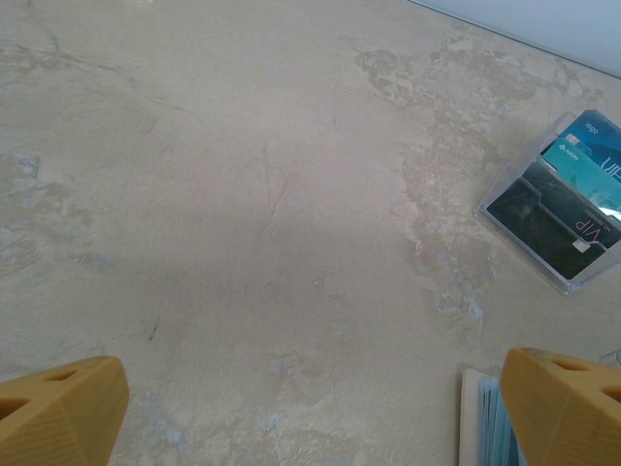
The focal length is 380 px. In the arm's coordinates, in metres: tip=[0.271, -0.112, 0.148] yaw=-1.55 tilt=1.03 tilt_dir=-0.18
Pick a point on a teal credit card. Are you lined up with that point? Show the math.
Teal credit card: at (570, 162)
Where the gripper would land, going straight down: (228, 415)
Offset right in the picture ≈ 0.260 m
Offset up in the picture ≈ 0.201 m
Picture right, in the arm's axes = (cos(yaw), sin(yaw)) = (cos(-1.55), sin(-1.55)) = (0.021, -1.000)
Picture up, in the arm's axes = (-sin(yaw), cos(yaw)) = (1.000, 0.021)
Move = offset right × picture right + offset up × picture up = 0.260 × (0.021, -1.000) + 0.201 × (1.000, 0.021) = (0.206, -0.256) m
Goal = tip + move = (0.271, -0.112) + (0.206, -0.256) = (0.477, -0.368) m
Length of the move = √(0.206² + (-0.256)²) = 0.329 m
Lined up (within 0.02 m)? 0.329 ≥ 0.02, so no
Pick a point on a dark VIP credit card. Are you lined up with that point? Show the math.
Dark VIP credit card: at (539, 209)
Where the gripper would land, going straight down: (228, 415)
Offset right in the picture ≈ 0.232 m
Offset up in the picture ≈ 0.159 m
Picture right, in the arm's axes = (cos(yaw), sin(yaw)) = (cos(-1.55), sin(-1.55)) = (0.021, -1.000)
Picture up, in the arm's axes = (-sin(yaw), cos(yaw)) = (1.000, 0.021)
Move = offset right × picture right + offset up × picture up = 0.232 × (0.021, -1.000) + 0.159 × (1.000, 0.021) = (0.164, -0.229) m
Goal = tip + move = (0.271, -0.112) + (0.164, -0.229) = (0.435, -0.341) m
Length of the move = √(0.164² + (-0.229)²) = 0.282 m
Lined up (within 0.02 m)? 0.282 ≥ 0.02, so no
